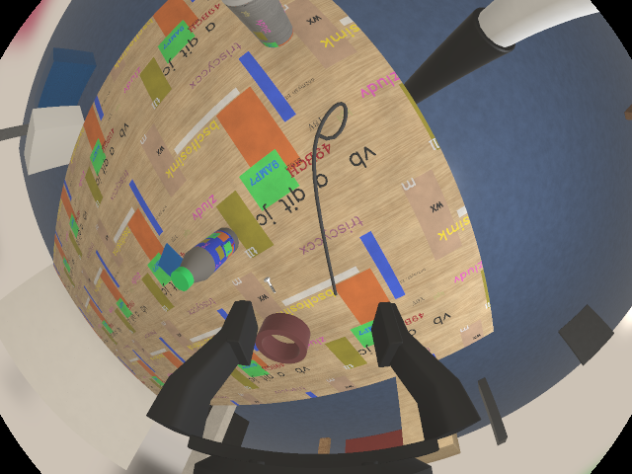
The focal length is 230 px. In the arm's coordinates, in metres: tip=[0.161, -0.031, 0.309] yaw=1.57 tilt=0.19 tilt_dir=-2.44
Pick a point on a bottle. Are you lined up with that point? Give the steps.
Bottle: at (204, 258)
Spot straight below the gripper: (335, 206)
Offset right in the picture ≈ -0.169 m
Offset up in the picture ≈ -0.052 m
Picture right, in the arm's axes = (cos(yaw), sin(yaw)) = (cos(1.57), sin(1.57)) = (0.001, 1.000)
Picture up, in the arm's axes = (-sin(yaw), cos(yaw)) = (-1.000, 0.001)
Move = offset right × picture right + offset up × picture up = -0.169 × (0.001, 1.000) + (-0.052) × (-1.000, 0.001) = (0.052, -0.169) m
New position = tip + move = (0.161, -0.031) + (0.052, -0.169) = (0.213, -0.200) m
Distance to move = √(0.052² + (-0.169)²) = 0.177 m
Lined up (within 0.02 m)? 0.177 ≥ 0.02, so no
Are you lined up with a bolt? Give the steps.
Bolt: at (268, 280)
Spot straight below the gripper: (335, 206)
Offset right in the picture ≈ -0.111 m
Offset up in the picture ≈ -0.135 m
Picture right, in the arm's axes = (cos(yaw), sin(yaw)) = (cos(1.57), sin(1.57)) = (0.001, 1.000)
Picture up, in the arm's axes = (-sin(yaw), cos(yaw)) = (-1.000, 0.001)
Move = offset right × picture right + offset up × picture up = -0.111 × (0.001, 1.000) + (-0.135) × (-1.000, 0.001) = (0.135, -0.111) m
New position = tip + move = (0.161, -0.031) + (0.135, -0.111) = (0.296, -0.142) m
Distance to move = √(0.135² + (-0.111)²) = 0.175 m
Lined up (within 0.02 m)? 0.175 ≥ 0.02, so no
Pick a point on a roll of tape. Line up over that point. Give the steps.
Roll of tape: at (287, 329)
Spot straight below the gripper: (335, 206)
Offset right in the picture ≈ -0.073 m
Offset up in the picture ≈ -0.217 m
Picture right, in the arm's axes = (cos(yaw), sin(yaw)) = (cos(1.57), sin(1.57)) = (0.001, 1.000)
Picture up, in the arm's axes = (-sin(yaw), cos(yaw)) = (-1.000, 0.001)
Move = offset right × picture right + offset up × picture up = -0.073 × (0.001, 1.000) + (-0.217) × (-1.000, 0.001) = (0.217, -0.073) m
New position = tip + move = (0.161, -0.031) + (0.217, -0.073) = (0.378, -0.104) m
Distance to move = √(0.217² + (-0.073)²) = 0.229 m
Already lined up (within 0.02 m)? 0.229 ≥ 0.02, so no
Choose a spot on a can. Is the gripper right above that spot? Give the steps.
Can: at (264, 20)
Spot straight below the gripper: (335, 206)
Offset right in the picture ≈ -0.083 m
Offset up in the picture ≈ 0.248 m
Picture right, in the arm's axes = (cos(yaw), sin(yaw)) = (cos(1.57), sin(1.57)) = (0.001, 1.000)
Picture up, in the arm's axes = (-sin(yaw), cos(yaw)) = (-1.000, 0.001)
Move = offset right × picture right + offset up × picture up = -0.083 × (0.001, 1.000) + 0.248 × (-1.000, 0.001) = (-0.248, -0.083) m
New position = tip + move = (0.161, -0.031) + (-0.248, -0.083) = (-0.087, -0.114) m
Distance to move = √((-0.248)² + (-0.083)²) = 0.262 m
Lined up (within 0.02 m)? 0.262 ≥ 0.02, so no
